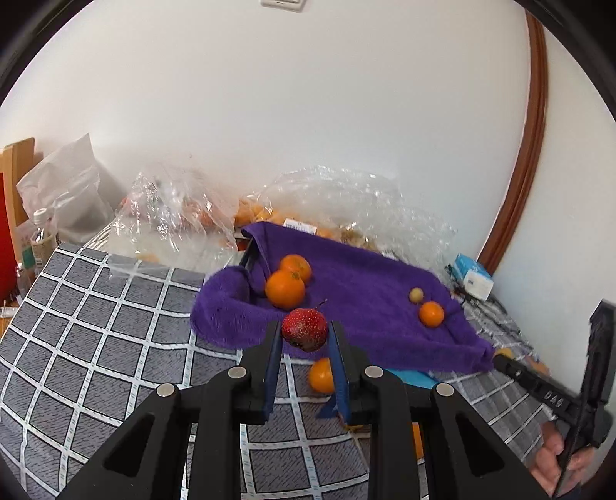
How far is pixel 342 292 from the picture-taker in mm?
317

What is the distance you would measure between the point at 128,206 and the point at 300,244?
26.2cm

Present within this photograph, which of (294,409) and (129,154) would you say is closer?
(294,409)

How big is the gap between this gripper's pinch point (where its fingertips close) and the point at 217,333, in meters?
0.096

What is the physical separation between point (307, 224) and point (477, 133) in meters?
0.554

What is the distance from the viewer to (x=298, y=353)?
0.676ft

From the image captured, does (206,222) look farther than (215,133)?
No

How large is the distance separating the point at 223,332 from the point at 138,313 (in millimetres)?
90

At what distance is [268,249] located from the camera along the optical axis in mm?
337

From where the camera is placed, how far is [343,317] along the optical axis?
27.1 centimetres

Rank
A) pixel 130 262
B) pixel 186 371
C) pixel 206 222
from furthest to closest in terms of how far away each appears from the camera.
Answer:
pixel 206 222
pixel 130 262
pixel 186 371

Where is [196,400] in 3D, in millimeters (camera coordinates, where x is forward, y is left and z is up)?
(63, 36, -44)

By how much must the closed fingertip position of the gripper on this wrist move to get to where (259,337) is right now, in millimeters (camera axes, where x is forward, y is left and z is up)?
(64, 38, -25)

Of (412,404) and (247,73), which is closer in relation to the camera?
(412,404)

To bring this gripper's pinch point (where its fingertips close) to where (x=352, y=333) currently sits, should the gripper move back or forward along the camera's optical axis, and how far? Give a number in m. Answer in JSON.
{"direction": "forward", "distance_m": 0.073}

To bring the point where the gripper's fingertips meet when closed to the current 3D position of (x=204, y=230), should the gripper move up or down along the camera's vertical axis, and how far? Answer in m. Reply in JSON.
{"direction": "up", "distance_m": 0.083}

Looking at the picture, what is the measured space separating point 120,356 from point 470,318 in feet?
1.701

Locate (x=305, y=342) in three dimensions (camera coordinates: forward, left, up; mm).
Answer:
(106, 0, -35)

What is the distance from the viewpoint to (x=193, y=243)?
10.86 inches

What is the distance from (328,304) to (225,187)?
1.082 feet

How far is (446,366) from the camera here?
0.232m

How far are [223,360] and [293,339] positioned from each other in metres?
0.105

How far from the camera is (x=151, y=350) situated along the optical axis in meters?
0.158

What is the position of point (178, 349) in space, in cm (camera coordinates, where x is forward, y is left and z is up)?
(16.9, 10.5, -6.9)

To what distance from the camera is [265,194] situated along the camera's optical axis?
403mm

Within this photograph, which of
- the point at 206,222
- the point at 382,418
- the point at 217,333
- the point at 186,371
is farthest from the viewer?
the point at 206,222

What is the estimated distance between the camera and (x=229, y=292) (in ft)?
0.638
